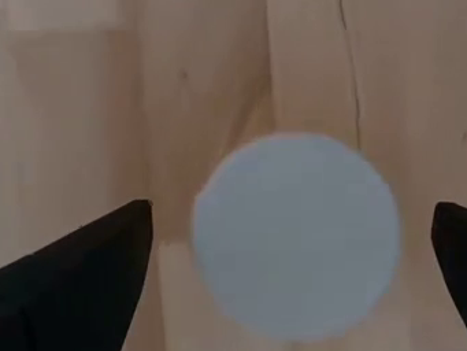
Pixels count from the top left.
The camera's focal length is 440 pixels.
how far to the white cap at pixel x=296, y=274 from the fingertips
Approx. 0.6 inches
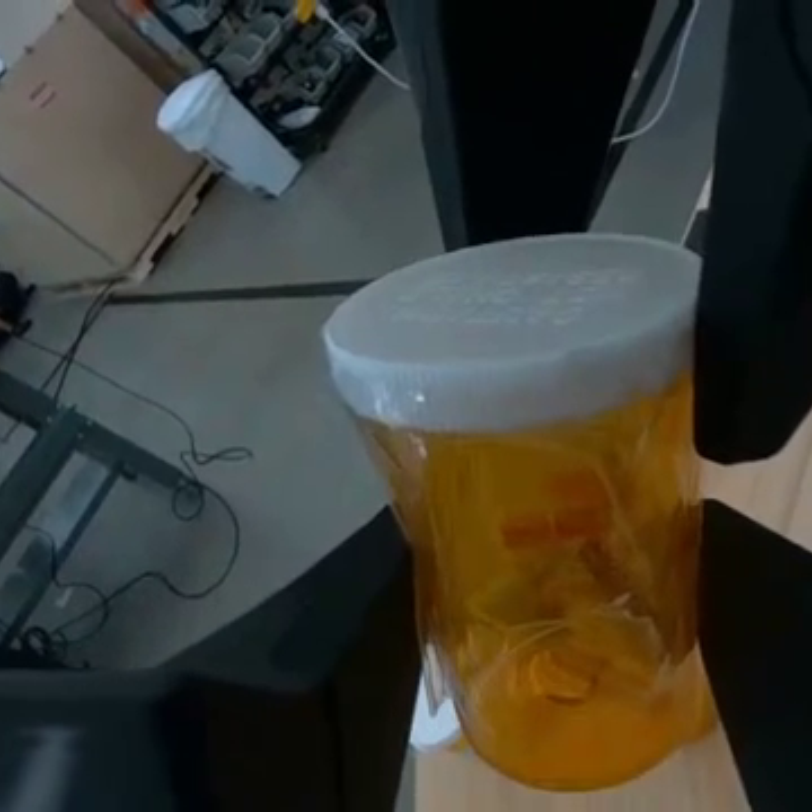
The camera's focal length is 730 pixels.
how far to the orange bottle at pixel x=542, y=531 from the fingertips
Approx. 1.3 inches
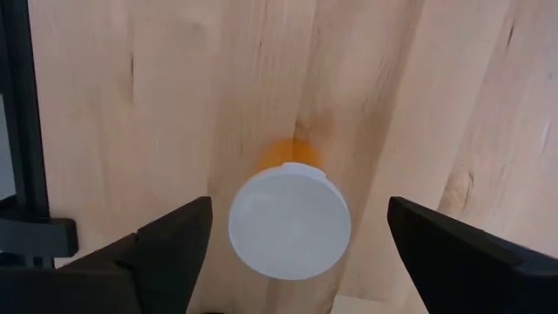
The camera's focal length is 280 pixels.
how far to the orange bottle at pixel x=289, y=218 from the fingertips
Approx. 0.5 inches
